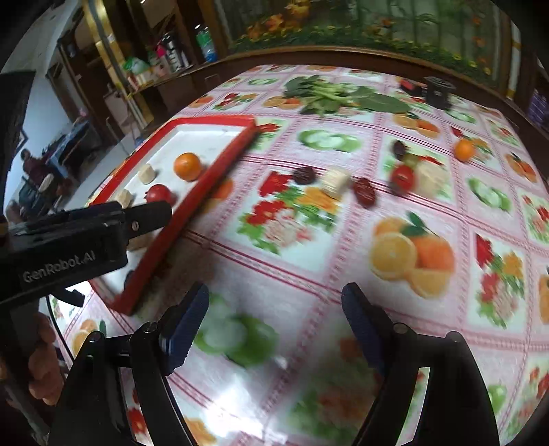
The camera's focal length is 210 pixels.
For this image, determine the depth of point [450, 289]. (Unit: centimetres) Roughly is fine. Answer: 13 centimetres.
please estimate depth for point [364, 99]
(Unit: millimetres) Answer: 301 millimetres.
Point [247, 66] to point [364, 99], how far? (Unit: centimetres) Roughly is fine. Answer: 116 centimetres.
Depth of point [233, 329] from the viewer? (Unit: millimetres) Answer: 148 millimetres.
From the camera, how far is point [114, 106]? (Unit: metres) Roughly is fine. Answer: 2.73 metres.
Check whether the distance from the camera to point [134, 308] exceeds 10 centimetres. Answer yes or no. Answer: Yes.
